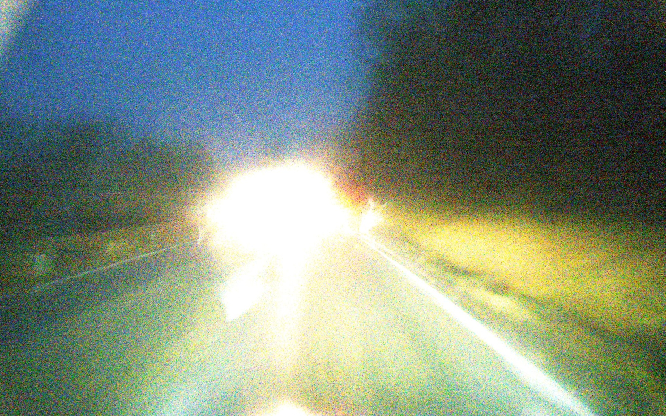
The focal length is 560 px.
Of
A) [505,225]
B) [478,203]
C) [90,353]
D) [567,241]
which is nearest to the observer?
[90,353]

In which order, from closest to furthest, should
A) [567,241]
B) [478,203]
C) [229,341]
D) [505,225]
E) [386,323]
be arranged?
[229,341] < [386,323] < [567,241] < [505,225] < [478,203]

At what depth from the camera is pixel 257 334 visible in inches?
268

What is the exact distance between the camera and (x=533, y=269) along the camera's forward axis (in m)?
10.7

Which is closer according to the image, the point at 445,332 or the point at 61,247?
the point at 445,332

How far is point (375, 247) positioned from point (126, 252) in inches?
341

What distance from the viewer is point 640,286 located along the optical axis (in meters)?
7.47

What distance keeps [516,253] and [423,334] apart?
621cm

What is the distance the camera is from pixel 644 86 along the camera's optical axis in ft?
39.5

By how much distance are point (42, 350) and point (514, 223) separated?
12.2m

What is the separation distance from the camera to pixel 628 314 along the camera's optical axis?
6.94 meters

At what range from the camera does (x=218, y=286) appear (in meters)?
10.2

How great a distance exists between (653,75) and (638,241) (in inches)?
176

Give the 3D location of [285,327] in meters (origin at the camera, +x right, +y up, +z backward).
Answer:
(-0.66, -1.47, -6.99)

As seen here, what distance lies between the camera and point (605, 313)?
7.29 m

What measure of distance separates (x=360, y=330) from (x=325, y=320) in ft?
2.10

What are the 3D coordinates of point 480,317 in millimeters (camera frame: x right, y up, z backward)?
(1929, -1460, -7592)

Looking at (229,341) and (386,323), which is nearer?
(229,341)

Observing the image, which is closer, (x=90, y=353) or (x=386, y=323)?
(x=90, y=353)

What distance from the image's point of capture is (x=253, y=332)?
6717 millimetres

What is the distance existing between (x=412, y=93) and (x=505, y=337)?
23177 millimetres

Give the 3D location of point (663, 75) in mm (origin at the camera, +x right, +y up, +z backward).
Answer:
(7415, 2802, -12770)

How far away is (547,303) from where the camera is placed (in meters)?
7.56
